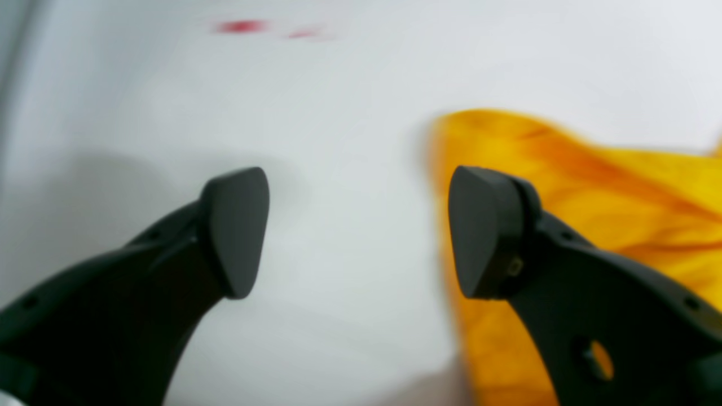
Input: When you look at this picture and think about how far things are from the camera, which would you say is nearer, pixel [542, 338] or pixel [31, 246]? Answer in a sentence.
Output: The closer one is pixel [542, 338].
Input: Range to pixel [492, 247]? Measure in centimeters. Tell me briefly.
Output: Estimated at 7.5 cm.
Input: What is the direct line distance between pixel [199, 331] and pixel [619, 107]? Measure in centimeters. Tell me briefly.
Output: Around 27.0 cm.
